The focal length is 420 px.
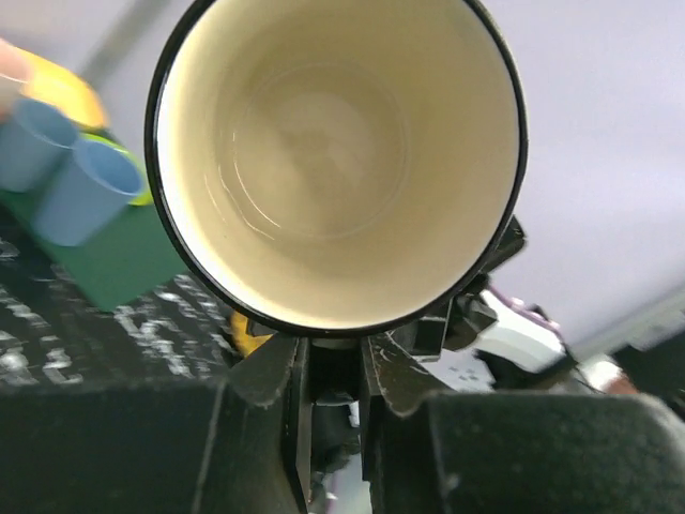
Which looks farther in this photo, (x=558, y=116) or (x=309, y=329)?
(x=558, y=116)

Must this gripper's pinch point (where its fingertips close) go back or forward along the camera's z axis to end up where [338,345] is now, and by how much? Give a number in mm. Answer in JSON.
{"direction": "back", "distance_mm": 29}

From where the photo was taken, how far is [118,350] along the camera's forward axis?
51.7 cm

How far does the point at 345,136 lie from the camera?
5.46 inches

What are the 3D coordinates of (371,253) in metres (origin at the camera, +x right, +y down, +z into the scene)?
(0.009, -0.002, 0.133)

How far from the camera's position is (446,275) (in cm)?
11.0

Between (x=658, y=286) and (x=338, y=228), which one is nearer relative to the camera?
(x=338, y=228)

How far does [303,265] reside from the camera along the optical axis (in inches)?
5.15

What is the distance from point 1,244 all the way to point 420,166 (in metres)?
0.546

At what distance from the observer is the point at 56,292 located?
0.498m

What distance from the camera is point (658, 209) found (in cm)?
70.5

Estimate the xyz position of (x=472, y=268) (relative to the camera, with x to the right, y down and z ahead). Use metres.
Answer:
(0.033, 0.002, 0.107)

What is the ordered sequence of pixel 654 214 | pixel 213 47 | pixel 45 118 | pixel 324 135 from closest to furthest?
pixel 213 47 → pixel 324 135 → pixel 45 118 → pixel 654 214

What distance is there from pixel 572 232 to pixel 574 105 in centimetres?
21.7

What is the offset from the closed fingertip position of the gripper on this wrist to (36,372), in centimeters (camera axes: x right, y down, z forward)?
(-31.5, 9.5, 27.7)

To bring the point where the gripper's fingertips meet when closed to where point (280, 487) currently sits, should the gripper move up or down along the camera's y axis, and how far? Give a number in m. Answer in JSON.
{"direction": "down", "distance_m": 0.018}

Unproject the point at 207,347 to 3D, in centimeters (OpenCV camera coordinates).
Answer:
(-21.3, 13.4, 64.7)

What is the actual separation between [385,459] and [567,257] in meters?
0.795

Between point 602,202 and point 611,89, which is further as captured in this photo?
point 602,202

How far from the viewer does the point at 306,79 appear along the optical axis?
12.9 cm

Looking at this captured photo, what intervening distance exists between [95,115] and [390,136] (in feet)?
2.527

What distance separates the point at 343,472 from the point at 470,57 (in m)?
0.753

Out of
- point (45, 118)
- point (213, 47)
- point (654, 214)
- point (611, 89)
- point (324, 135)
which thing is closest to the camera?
point (213, 47)

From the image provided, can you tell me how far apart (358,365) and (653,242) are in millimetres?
809

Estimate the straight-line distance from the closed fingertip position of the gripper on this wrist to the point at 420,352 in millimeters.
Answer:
122

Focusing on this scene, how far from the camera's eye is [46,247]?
52.3 cm

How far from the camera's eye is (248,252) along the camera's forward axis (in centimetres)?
12.2
